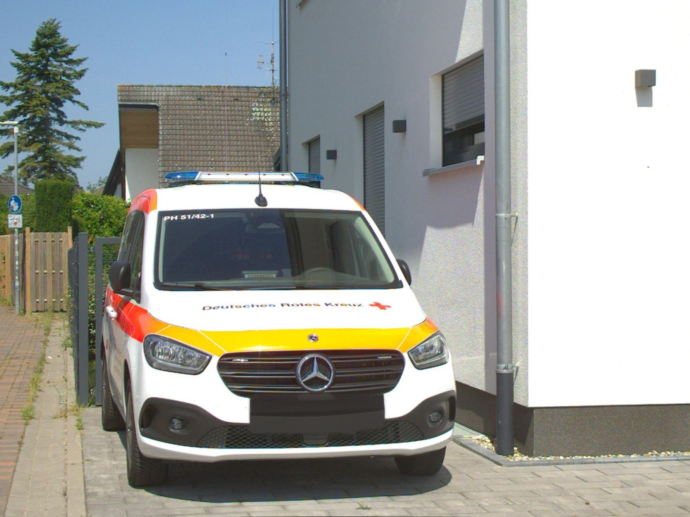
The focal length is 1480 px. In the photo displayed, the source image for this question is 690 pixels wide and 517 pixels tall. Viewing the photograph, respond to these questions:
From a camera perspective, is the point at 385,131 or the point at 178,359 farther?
the point at 385,131

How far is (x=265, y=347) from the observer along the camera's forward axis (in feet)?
25.1

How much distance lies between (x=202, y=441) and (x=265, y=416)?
0.35 meters

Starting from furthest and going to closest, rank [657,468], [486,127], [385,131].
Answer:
[385,131]
[486,127]
[657,468]

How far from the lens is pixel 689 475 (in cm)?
880

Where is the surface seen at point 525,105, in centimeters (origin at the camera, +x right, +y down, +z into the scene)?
(115, -97, 945)

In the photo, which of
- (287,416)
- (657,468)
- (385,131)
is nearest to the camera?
(287,416)

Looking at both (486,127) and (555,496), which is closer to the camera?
(555,496)

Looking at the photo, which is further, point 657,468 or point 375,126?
point 375,126

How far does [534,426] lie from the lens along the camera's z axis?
9402 mm

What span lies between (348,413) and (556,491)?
1463 millimetres

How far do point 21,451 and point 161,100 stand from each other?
1985 inches

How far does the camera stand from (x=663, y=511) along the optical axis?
25.1 ft

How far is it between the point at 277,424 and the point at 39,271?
93.0 ft

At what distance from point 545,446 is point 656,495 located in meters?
1.16

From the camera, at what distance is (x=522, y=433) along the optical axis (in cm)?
937

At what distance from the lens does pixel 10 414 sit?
1263cm

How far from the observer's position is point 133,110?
2434 inches

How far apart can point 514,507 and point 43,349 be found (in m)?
14.7

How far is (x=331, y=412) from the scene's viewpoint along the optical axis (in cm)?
763

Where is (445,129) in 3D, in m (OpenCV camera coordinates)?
(0.81, -1.04, 11.92)

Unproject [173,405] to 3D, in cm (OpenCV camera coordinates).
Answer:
(-88, 75, 758)

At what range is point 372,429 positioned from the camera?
7.68 m
